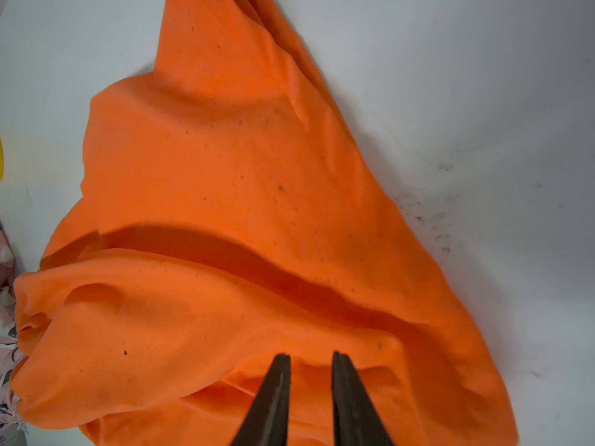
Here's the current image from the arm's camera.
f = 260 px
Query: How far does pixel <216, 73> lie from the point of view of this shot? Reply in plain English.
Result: Around 169 mm.
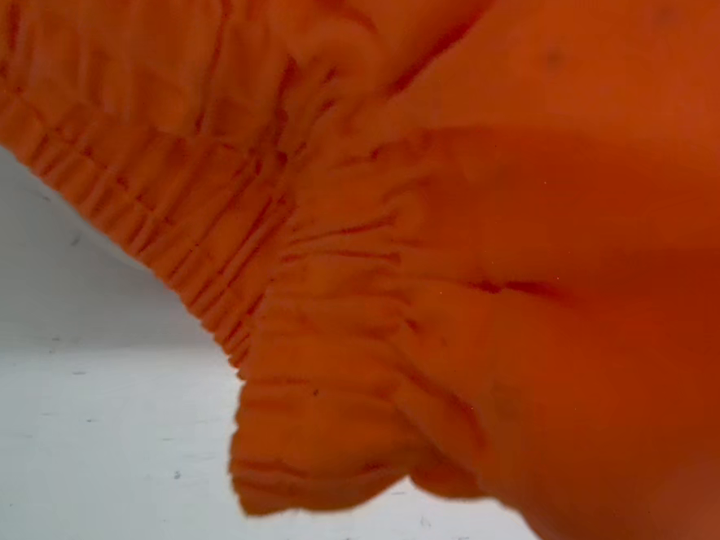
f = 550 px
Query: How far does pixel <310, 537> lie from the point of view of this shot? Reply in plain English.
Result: Around 161 mm.
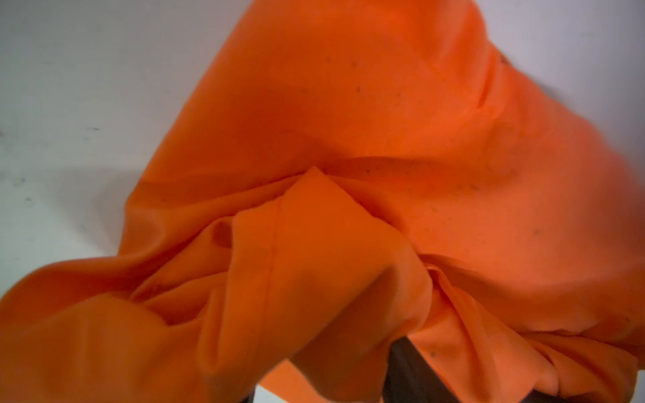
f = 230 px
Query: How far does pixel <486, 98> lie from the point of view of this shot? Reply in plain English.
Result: Around 83 mm.
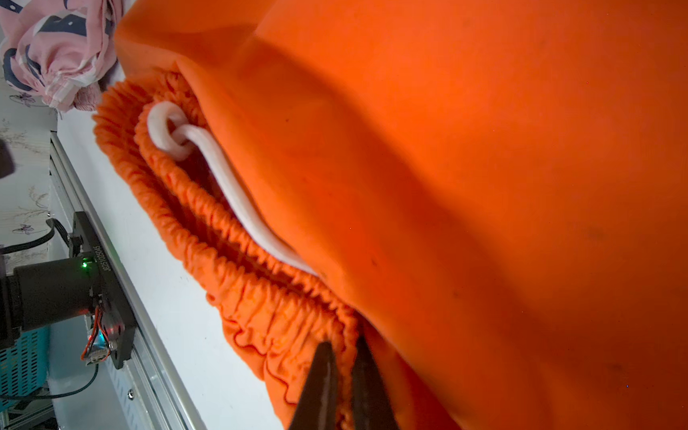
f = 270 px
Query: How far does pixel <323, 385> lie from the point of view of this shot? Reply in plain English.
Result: Around 71 mm.
